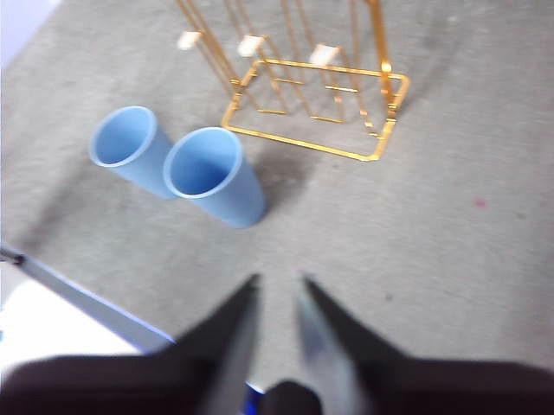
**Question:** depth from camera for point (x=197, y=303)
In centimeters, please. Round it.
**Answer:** approximately 44 cm

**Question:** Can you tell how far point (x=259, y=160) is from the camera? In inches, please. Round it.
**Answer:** approximately 20 in

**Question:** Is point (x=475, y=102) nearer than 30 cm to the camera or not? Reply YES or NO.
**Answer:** NO

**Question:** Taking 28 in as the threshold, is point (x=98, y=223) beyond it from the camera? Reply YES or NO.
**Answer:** NO

